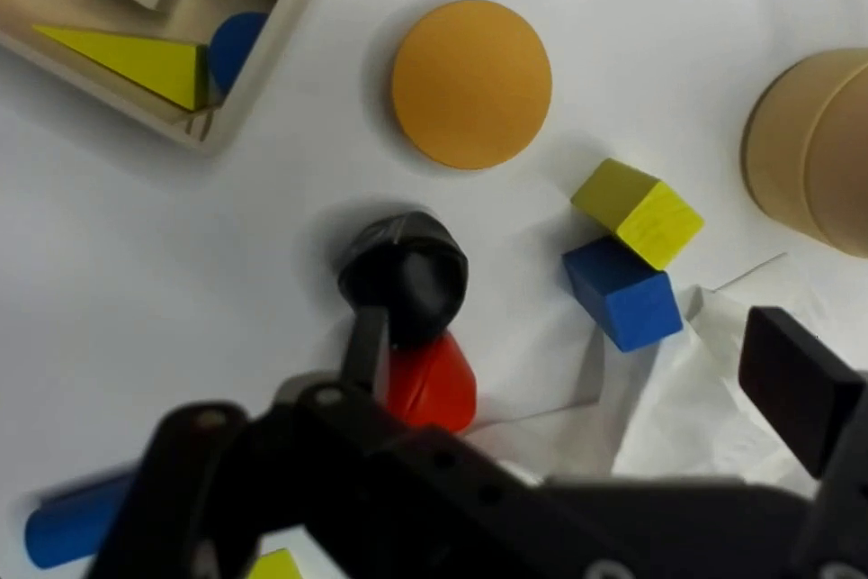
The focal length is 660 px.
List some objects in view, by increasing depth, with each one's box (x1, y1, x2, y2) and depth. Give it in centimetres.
1. yellow triangular block: [34, 25, 208, 111]; 26.2 cm
2. black plastic object: [338, 212, 468, 348]; 28.2 cm
3. wooden number block: [572, 158, 704, 270]; 28.2 cm
4. red plastic object: [386, 332, 477, 432]; 28.5 cm
5. orange round lid: [391, 0, 552, 170]; 29.4 cm
6. blue cube: [563, 236, 683, 352]; 29.7 cm
7. white tissue: [467, 256, 825, 492]; 32.6 cm
8. blue cylinder: [24, 475, 133, 569]; 32.9 cm

